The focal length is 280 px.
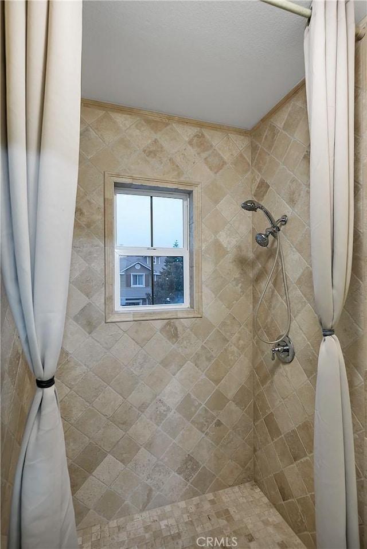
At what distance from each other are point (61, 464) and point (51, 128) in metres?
1.00

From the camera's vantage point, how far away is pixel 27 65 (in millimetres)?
793

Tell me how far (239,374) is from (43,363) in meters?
1.38

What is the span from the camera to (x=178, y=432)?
69.0 inches

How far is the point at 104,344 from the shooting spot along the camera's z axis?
1.64m

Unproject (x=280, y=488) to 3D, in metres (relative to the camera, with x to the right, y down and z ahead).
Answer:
(0.57, 1.26, 1.66)

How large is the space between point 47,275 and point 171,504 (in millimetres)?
1706

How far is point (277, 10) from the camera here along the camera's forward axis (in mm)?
1116

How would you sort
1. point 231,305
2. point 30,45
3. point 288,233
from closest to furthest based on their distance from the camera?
point 30,45 → point 288,233 → point 231,305

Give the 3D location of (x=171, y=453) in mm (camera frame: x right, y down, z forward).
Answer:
(-76, 1105, 1734)

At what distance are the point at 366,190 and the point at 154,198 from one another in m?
1.22

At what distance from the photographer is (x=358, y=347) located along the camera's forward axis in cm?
117

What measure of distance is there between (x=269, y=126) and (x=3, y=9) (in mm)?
1456

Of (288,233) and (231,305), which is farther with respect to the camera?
(231,305)

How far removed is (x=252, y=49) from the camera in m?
1.28

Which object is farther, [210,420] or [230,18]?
[210,420]

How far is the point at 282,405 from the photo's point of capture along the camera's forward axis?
5.40 feet

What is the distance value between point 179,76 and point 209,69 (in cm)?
16

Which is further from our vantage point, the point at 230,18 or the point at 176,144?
the point at 176,144

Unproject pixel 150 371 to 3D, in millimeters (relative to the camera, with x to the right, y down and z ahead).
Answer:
(-201, 592, 1715)

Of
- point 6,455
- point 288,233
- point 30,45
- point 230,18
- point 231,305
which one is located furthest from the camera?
point 231,305

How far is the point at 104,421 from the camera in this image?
1619 millimetres

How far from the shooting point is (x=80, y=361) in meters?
1.59
